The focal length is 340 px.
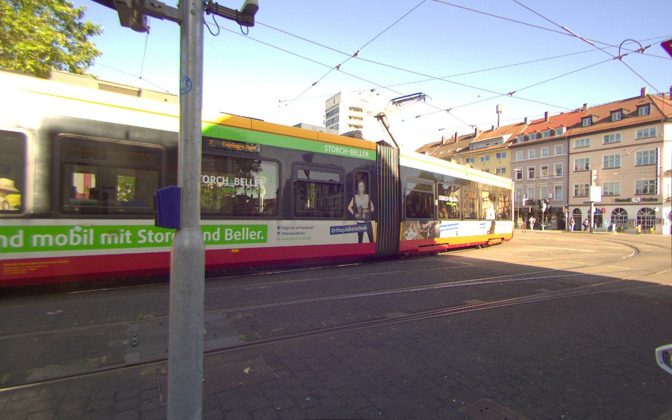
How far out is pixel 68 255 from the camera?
5.37m

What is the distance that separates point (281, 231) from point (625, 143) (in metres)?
58.8

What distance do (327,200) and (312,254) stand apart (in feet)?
10.4

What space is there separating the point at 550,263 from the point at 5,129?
40.7 ft

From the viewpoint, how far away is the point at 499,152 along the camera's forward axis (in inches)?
2690

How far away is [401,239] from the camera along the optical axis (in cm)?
1019

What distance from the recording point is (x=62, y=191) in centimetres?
530

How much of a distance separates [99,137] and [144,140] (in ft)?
2.13

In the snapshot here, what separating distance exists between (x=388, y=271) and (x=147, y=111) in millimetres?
5877

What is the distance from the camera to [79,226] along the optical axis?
214 inches

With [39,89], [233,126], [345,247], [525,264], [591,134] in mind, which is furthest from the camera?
[591,134]

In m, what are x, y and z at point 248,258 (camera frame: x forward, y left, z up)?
(7.14, 1.86, -0.91)

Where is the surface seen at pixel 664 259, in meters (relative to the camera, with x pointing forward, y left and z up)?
(11.18, -10.59, -1.48)

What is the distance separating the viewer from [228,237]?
6923 millimetres

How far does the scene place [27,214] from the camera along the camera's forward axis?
5073 millimetres

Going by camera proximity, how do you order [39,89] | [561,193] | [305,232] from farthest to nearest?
[561,193] > [305,232] > [39,89]

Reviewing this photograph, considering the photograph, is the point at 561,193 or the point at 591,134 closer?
the point at 591,134

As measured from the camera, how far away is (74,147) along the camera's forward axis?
214 inches

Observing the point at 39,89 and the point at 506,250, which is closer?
the point at 39,89

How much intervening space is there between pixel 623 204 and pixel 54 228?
61.9m

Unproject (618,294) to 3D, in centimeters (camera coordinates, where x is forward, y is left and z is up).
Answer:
(621, -504, -141)

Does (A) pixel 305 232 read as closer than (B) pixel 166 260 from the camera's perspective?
No

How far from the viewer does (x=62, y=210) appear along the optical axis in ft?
17.4
